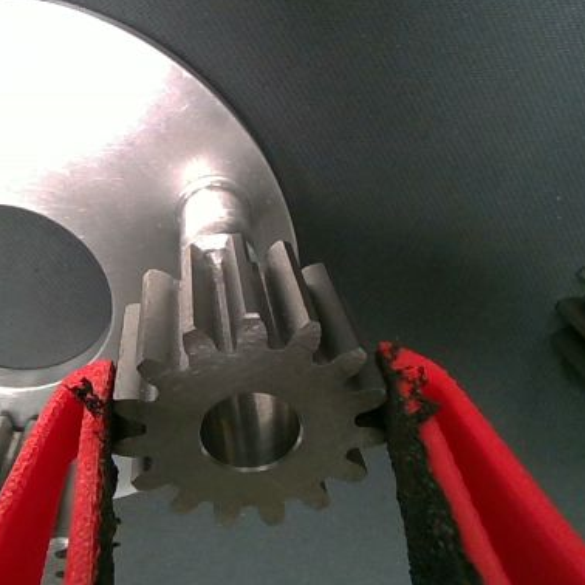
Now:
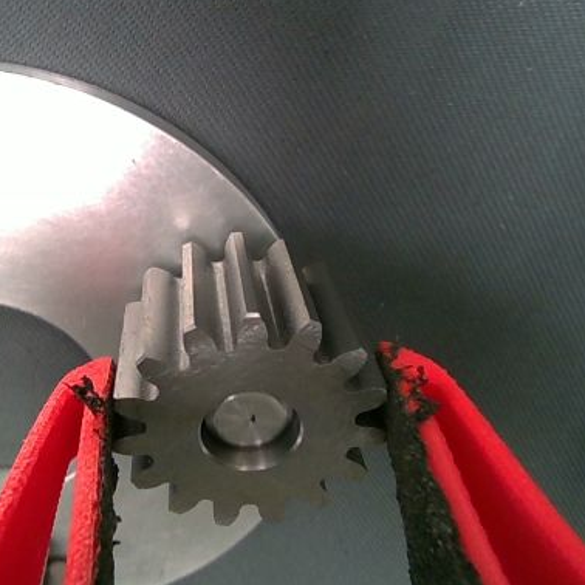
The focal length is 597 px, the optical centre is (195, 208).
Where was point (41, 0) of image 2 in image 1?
out of view
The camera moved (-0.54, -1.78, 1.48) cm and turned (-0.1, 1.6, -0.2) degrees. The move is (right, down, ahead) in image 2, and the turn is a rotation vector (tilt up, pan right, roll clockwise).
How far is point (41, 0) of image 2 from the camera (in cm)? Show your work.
Match in image 1: out of view, so can't triangulate
Depth: about 9.7 cm
